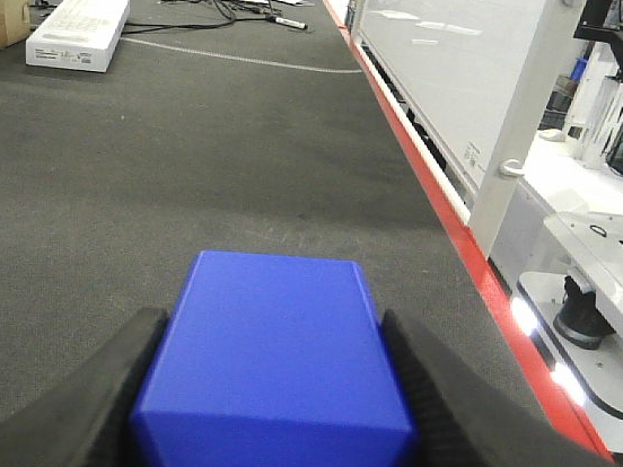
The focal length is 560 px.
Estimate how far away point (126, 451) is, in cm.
8.5
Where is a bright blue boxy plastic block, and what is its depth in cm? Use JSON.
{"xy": [271, 398], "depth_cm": 8.6}
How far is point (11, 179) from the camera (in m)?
0.657
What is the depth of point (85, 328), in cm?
46.0
